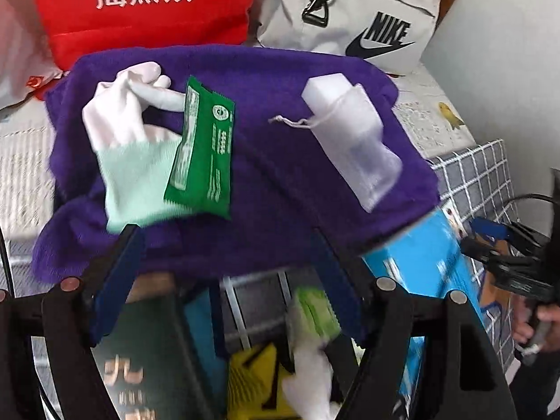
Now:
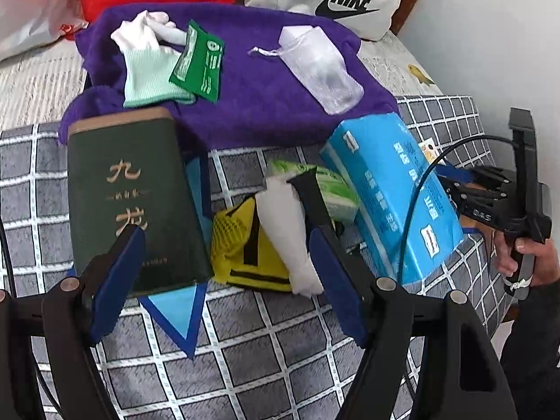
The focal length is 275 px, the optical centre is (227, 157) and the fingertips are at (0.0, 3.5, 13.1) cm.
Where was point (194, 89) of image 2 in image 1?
[198, 199]
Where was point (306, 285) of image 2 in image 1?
out of view
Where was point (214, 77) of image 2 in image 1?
[224, 170]
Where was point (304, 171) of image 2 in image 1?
[338, 332]
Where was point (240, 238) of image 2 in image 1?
[258, 395]
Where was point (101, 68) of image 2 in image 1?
[73, 172]
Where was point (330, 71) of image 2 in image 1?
[369, 148]
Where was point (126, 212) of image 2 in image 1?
[135, 412]
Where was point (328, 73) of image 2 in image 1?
[367, 151]
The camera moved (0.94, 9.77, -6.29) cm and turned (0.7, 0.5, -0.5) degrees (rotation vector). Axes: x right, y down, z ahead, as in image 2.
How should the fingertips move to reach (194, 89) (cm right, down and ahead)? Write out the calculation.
In image 1: (198, 199)
Lens distortion: small
Corrected for the turn = (198, 199) rotated by (-0.7, -0.5, 0.5) degrees = (195, 202)
Shift in y = 202 - 89 = 113 px
Pixels from centre = 202 - 157 = 45 px
Depth = (focal length × move down - pixels from centre × move ahead) / shift = (275 × 9.77 - 45 × (-6.29)) / 113 = (2686.75 - (-283.05)) / 113 = 2969.8 / 113 = 26.3 cm
Right of the camera ≈ -3.2 cm
Down from the camera ≈ -6.7 cm
Offset = (right, down, depth) - fingertips = (-3.2, -6.7, 26.3) - (0.0, 3.5, 13.1) = (-3.2, -10.2, 13.2) cm
Between the fingers? no
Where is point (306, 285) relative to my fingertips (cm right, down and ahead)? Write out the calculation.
In image 1: out of view, so can't triangulate
Depth by eye ≈ 16.0 cm
Right of the camera ≈ 5.2 cm
Down from the camera ≈ 8.4 cm
Offset = (right, down, depth) - fingertips = (5.2, 8.4, 16.0) - (0.0, 3.5, 13.1) = (5.2, 4.9, 2.9) cm
Between the fingers? no
